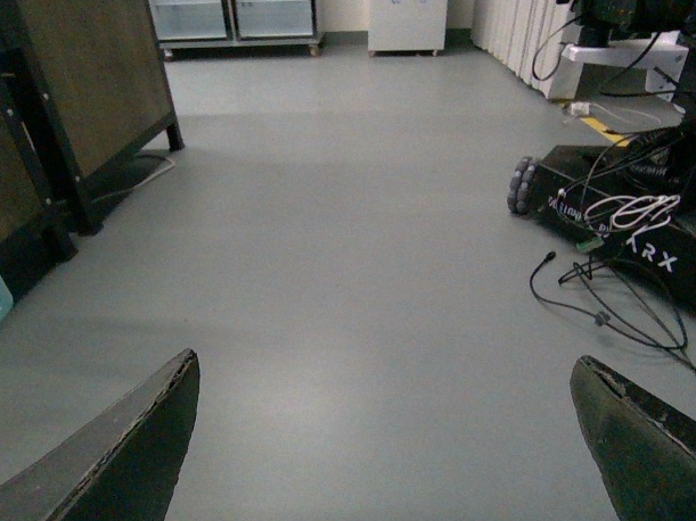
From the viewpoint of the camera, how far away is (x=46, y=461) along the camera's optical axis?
0.07 metres

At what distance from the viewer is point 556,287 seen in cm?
97.2

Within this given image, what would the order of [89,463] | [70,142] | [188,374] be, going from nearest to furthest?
[89,463] → [188,374] → [70,142]

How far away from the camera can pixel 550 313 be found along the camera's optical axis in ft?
2.96

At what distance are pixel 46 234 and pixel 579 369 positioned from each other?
1254 mm

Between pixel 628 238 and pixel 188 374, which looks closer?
pixel 188 374

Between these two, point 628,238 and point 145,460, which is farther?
point 628,238

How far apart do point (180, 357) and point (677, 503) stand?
0.09 meters

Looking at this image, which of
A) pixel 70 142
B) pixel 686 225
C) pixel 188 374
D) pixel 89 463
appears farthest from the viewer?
pixel 70 142

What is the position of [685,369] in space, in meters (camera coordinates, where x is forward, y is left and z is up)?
(0.756, -0.569, -0.184)

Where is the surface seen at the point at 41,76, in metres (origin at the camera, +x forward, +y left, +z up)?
(1.023, 0.694, 0.417)

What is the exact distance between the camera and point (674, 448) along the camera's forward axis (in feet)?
0.23

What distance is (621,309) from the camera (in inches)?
35.42

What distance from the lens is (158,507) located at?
8.3cm

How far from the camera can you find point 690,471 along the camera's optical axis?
69 mm

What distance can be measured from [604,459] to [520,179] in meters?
1.17

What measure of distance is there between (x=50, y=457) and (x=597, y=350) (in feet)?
2.94

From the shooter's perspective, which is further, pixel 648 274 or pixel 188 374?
pixel 648 274

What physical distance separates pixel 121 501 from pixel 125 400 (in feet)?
0.05

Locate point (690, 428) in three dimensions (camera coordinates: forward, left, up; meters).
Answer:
(0.074, -0.057, -0.028)

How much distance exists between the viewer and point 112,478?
0.07 meters

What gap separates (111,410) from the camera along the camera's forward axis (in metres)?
0.07
